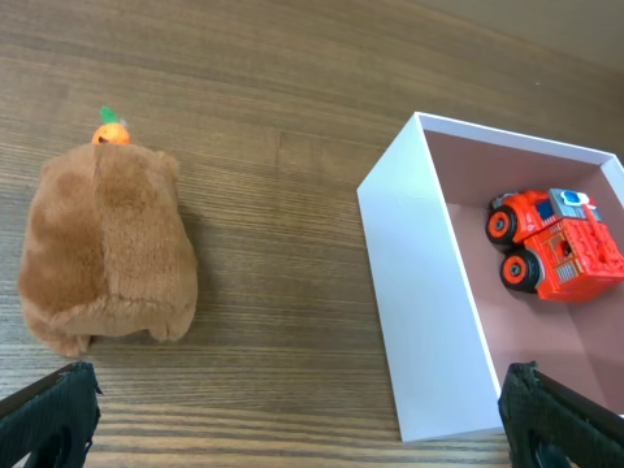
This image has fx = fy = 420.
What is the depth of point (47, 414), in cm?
7.7
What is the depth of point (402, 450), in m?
0.254
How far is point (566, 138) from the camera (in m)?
0.497
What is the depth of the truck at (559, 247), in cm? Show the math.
Physical size ≈ 8.9 cm
Endpoints: (541, 192), (577, 302)
Apparent size = sqrt((577 - 541)^2 + (302 - 192)^2) = 116 px
Depth = focal length * physical size / apparent size = 420 * 8.9 / 116 = 32.2 cm
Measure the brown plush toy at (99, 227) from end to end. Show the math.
Physical size ≈ 9.1 cm
Endpoints: (86, 144), (116, 334)
Apparent size = sqrt((116 - 86)^2 + (334 - 144)^2) = 192 px
